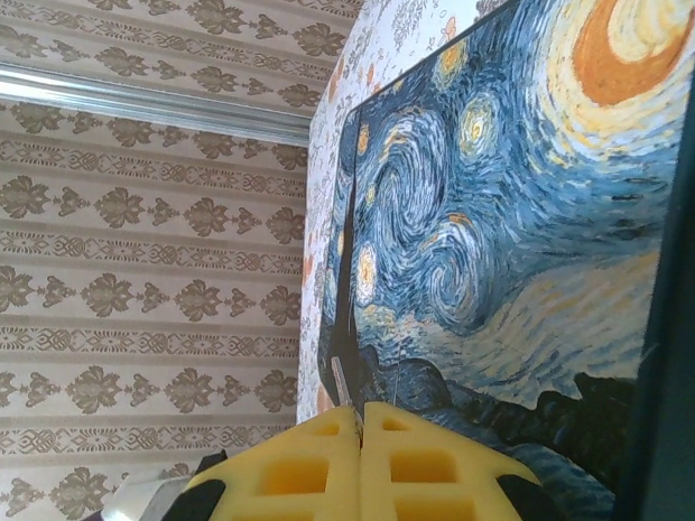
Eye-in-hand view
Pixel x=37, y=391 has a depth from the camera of 630 millimeters.
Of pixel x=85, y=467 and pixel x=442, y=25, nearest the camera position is pixel x=442, y=25.
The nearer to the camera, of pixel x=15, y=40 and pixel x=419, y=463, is pixel x=419, y=463.
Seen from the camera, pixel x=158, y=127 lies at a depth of 751 millimeters.
